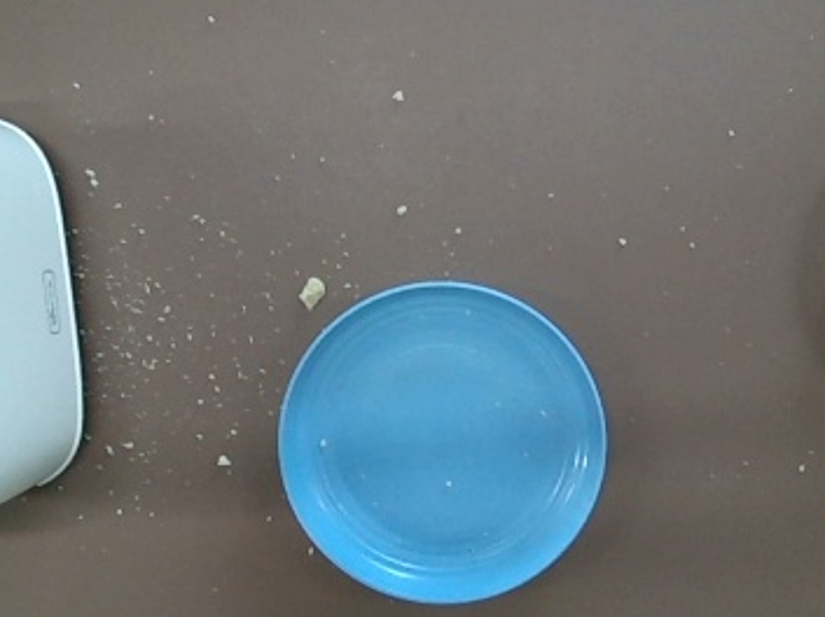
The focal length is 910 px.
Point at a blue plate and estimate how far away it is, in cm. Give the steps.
Pixel: (442, 424)
Endpoints: (281, 442), (604, 442)
Size in the image = 604 - 281 = 323 px
Actual size ≈ 19.6 cm
Distance from the camera = focal length * actual size / size in the image = 910 * 19.6 / 323 = 55.2 cm
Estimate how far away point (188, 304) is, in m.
0.569
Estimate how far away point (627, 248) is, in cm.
55.6
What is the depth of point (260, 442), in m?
0.575
